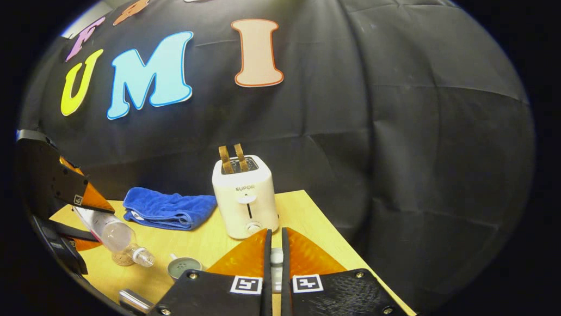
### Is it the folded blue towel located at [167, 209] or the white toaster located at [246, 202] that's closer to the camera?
white toaster

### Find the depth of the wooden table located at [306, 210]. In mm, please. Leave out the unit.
482

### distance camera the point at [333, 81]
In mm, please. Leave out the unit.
523

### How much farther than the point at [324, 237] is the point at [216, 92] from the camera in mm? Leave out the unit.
135

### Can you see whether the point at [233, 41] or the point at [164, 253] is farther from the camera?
point at [233, 41]

